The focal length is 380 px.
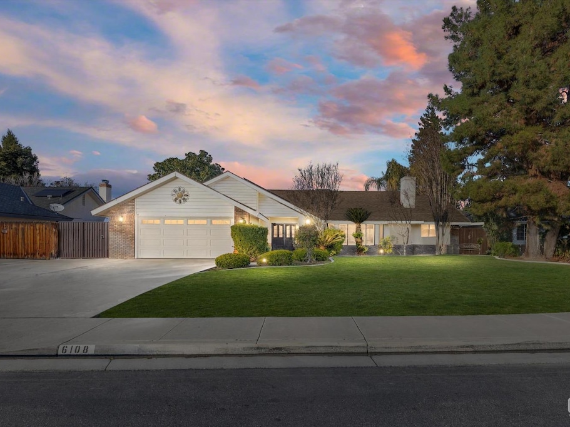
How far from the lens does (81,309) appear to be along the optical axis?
28.7ft

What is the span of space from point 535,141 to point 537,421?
20267 mm

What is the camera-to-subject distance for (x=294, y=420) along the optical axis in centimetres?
395

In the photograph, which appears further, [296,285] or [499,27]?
[499,27]

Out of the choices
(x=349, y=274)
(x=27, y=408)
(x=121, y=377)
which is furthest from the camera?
(x=349, y=274)

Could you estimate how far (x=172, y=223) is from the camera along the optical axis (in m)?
22.4

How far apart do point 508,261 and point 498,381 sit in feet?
60.9

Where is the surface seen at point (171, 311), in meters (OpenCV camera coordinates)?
(-2.52, 2.17, 8.43)

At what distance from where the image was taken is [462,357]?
19.0 ft

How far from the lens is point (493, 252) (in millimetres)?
25084

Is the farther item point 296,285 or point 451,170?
point 451,170

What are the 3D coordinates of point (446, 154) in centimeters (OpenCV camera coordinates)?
(1013, -373, 2374)

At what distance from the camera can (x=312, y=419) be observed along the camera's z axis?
397 cm

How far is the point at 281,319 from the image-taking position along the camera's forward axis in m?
7.53

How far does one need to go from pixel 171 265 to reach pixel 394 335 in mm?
14161

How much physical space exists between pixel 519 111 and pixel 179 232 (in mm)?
20004

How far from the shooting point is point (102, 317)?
25.9ft

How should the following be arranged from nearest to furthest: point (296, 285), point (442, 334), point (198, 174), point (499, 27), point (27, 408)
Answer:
1. point (27, 408)
2. point (442, 334)
3. point (296, 285)
4. point (499, 27)
5. point (198, 174)

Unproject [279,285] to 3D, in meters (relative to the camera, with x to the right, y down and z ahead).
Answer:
(-0.18, 2.28, 11.98)

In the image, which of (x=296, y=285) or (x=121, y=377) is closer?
(x=121, y=377)

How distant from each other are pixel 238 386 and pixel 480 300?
23.6 ft

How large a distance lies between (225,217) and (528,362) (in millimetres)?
18115

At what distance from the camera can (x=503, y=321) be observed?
7.28 meters
